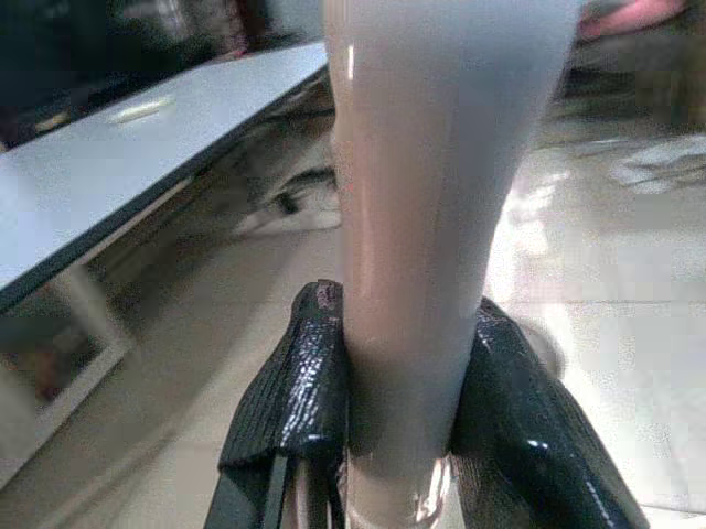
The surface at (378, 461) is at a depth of 8.1 centimetres.
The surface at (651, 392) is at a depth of 88.1 centimetres.
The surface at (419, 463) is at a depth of 8.0 centimetres.
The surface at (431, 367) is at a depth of 6.6 centimetres.
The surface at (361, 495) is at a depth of 8.9 centimetres.
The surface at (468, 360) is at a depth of 7.2 centimetres.
